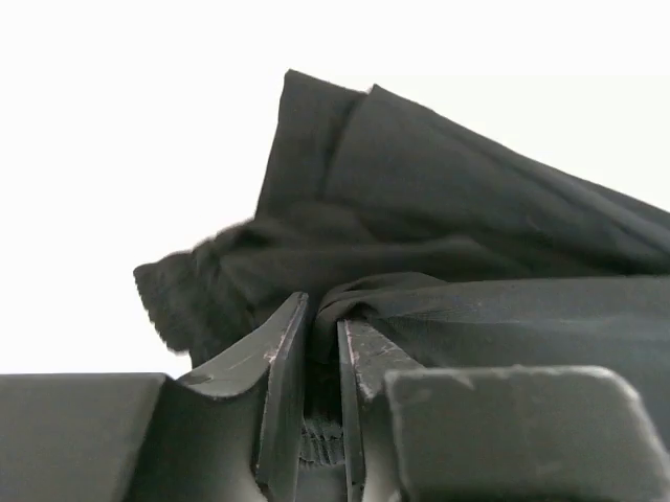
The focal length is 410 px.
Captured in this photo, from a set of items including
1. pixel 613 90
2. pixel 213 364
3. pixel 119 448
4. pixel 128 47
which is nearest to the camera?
pixel 119 448

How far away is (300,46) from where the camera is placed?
14.7 centimetres

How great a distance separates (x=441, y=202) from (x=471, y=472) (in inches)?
5.33

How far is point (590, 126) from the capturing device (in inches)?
5.57

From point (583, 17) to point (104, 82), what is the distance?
178mm

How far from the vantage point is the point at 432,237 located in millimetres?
162

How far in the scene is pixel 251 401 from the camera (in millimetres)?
57

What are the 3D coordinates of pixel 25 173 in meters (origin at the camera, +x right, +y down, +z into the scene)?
(-0.152, -0.041, 0.198)

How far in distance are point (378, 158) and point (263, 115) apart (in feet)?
0.160

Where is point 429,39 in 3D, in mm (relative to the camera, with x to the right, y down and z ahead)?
(31, -74, 138)

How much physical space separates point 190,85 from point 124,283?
0.378ft

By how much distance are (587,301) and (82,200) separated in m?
0.226

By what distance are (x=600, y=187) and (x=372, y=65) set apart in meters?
0.095

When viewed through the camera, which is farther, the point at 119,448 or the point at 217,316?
the point at 217,316

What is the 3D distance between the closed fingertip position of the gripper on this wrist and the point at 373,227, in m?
0.037

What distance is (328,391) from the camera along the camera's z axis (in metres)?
0.135

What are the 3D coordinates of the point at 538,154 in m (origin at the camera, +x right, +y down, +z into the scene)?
(0.074, -0.038, 0.149)

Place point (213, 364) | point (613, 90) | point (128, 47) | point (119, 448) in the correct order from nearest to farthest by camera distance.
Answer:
1. point (119, 448)
2. point (213, 364)
3. point (613, 90)
4. point (128, 47)

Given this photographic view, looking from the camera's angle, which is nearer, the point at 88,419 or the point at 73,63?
the point at 88,419

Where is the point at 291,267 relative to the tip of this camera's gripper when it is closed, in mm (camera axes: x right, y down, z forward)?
(-12, -12, 13)

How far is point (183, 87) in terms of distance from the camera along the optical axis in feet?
0.532

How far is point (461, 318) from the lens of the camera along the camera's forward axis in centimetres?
14.9

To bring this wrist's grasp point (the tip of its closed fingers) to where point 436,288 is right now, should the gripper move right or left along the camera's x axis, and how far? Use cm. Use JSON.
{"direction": "right", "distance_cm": 4.1}

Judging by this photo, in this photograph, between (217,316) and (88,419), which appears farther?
(217,316)

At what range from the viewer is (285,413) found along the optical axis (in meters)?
0.086

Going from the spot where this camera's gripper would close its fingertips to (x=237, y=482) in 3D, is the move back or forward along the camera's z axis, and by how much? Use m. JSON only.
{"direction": "back", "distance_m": 0.090}

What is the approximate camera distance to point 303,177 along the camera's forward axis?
16.6 cm
